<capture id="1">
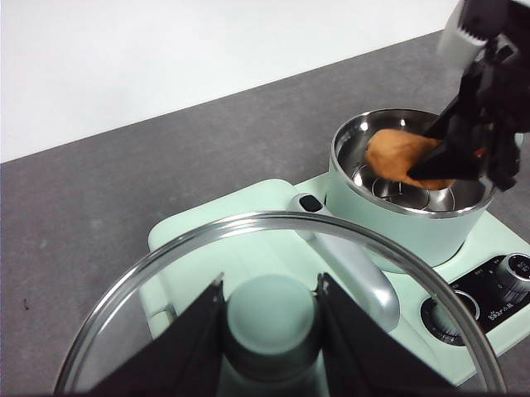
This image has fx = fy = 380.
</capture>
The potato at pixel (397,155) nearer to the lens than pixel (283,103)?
Yes.

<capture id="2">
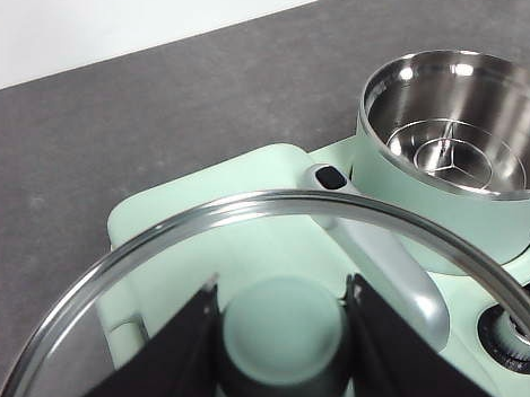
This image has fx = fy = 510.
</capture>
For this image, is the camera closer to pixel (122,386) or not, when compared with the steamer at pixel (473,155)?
Yes.

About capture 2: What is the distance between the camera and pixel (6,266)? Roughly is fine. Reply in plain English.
The distance from the camera to pixel (6,266) is 455 millimetres.

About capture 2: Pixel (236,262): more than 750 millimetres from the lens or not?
No.

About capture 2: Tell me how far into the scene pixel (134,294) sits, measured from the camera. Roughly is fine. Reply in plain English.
The distance from the camera to pixel (134,294) comes out to 341 millimetres.

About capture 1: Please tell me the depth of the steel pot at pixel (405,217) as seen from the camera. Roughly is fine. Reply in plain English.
The scene depth at the steel pot at pixel (405,217) is 326 millimetres.

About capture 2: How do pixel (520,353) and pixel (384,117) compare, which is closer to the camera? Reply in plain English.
Of pixel (520,353) and pixel (384,117), nearest the camera position is pixel (520,353).

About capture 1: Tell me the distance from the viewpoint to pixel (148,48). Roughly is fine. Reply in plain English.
Relative to the camera, pixel (148,48) sits at a depth of 585 millimetres.

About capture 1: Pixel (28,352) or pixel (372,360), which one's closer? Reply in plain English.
The nearer to the camera, of pixel (372,360) and pixel (28,352), is pixel (372,360).

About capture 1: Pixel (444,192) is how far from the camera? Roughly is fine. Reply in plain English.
Pixel (444,192) is at a depth of 396 millimetres.

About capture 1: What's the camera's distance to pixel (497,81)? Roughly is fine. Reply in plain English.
Seen from the camera, pixel (497,81) lies at a depth of 277 millimetres.

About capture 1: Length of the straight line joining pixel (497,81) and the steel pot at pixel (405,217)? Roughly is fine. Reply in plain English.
The distance separating pixel (497,81) and the steel pot at pixel (405,217) is roughly 124 millimetres.

